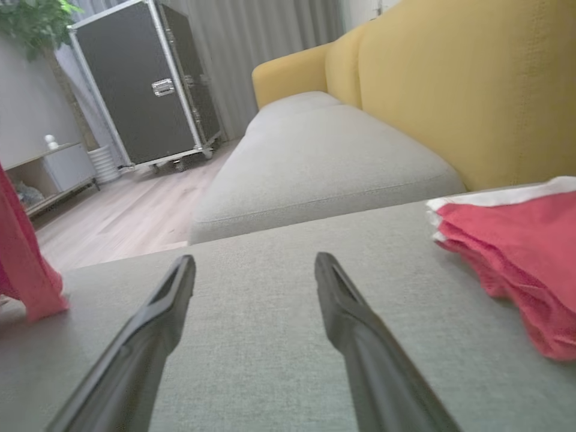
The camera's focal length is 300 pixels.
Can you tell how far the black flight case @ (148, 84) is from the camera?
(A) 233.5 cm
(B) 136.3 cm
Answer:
A
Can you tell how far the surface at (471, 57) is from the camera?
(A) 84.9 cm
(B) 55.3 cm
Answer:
B
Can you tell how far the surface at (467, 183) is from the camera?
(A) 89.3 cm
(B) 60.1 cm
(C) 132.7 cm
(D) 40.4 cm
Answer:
B
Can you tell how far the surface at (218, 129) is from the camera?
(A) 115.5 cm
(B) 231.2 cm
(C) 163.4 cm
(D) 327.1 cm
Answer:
D
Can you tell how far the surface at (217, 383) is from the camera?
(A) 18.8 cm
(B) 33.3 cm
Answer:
A
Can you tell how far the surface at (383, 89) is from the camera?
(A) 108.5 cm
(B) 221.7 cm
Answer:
A
